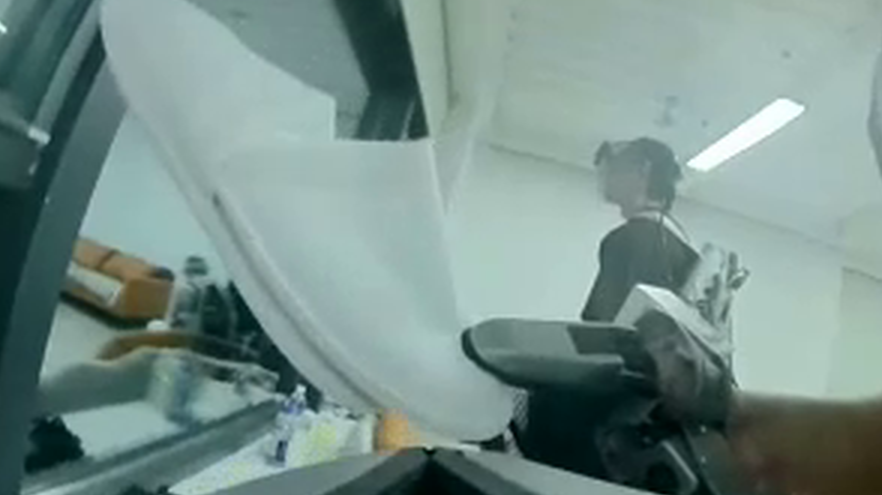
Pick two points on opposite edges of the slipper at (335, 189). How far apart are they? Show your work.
Real span ≈ 10.1 cm
Edges: (222, 259), (416, 141)
Apparent span = √((416 − 222)² + (259 − 141)²) = 227 px
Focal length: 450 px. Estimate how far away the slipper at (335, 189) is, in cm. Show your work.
Distance = focal length × real span ÷ apparent span = 450 × 10.1 ÷ 227 = 20.0 cm
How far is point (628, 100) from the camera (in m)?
3.07
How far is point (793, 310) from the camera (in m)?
3.65
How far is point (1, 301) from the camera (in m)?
0.46
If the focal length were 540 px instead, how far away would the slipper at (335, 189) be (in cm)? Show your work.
Distance = focal length × real span ÷ apparent span = 540 × 10.1 ÷ 227 = 24.0 cm
